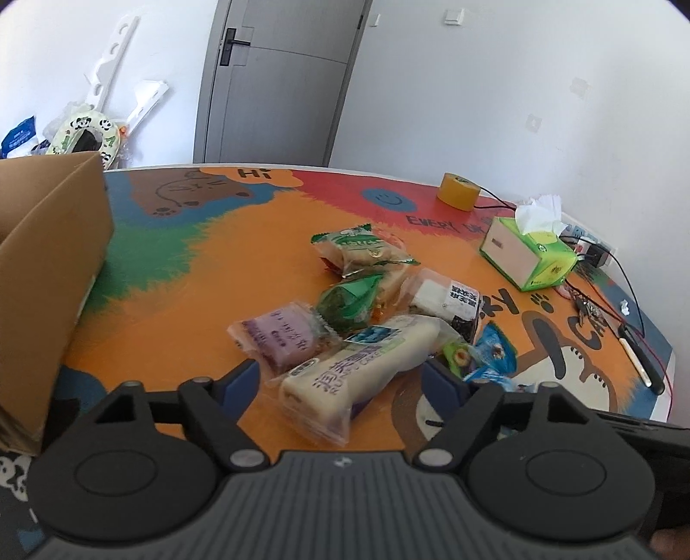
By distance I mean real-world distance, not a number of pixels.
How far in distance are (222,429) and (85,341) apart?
0.575 feet

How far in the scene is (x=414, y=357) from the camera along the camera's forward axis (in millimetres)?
194

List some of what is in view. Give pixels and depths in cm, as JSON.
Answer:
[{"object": "purple pack", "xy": [280, 336], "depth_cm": 18.9}, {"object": "green pack", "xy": [349, 297], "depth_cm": 21.1}, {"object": "long white cake pack", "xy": [358, 366], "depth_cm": 16.9}, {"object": "green tissue box", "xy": [530, 253], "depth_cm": 34.6}, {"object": "yellow tape roll", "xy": [458, 190], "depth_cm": 55.6}, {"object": "colourful table", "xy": [180, 301], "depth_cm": 22.2}]

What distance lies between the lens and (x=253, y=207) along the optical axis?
1.219ft

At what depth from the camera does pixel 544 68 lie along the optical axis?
0.65 meters

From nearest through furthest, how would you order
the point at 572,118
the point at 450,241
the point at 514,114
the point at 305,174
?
the point at 450,241 < the point at 305,174 < the point at 572,118 < the point at 514,114

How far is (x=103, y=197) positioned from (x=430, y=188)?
59.2cm

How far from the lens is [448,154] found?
42.51 inches

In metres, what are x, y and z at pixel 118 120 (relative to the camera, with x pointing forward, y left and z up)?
(1.184, 1.148, 0.860)

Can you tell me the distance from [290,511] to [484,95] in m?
1.19

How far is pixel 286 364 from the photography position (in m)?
0.18

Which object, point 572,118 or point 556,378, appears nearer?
point 556,378

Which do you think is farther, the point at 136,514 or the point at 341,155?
the point at 341,155

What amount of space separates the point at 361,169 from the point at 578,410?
1.70m

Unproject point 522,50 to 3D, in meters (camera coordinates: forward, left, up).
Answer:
(0.688, -0.573, 0.756)

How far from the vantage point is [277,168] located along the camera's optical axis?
1.666ft

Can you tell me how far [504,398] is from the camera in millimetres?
88

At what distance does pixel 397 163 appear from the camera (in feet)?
4.46
